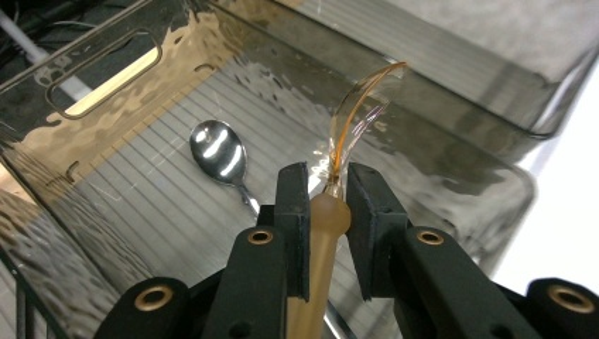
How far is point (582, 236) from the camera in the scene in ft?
0.666

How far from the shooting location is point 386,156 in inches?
8.30

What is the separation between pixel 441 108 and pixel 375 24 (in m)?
0.172

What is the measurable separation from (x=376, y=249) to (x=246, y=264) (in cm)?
3.3

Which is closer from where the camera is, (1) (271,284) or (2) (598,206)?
(1) (271,284)

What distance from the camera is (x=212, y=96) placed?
0.262 m

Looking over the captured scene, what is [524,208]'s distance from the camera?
132 millimetres

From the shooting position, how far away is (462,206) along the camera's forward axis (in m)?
0.184

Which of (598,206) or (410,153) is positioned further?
(598,206)

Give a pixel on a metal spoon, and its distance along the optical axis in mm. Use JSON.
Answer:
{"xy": [219, 151], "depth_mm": 213}

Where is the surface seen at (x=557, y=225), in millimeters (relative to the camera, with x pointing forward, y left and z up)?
(207, -175, -38)

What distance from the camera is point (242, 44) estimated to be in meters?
0.221

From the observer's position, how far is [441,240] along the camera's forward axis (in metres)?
0.068

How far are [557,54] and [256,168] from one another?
257 mm

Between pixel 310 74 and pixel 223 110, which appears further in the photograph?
pixel 223 110

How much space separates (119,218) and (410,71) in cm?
21.3

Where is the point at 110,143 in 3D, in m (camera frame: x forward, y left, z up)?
(0.242, 0.150, 0.021)

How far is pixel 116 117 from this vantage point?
0.782 feet

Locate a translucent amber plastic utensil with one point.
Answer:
(360, 112)
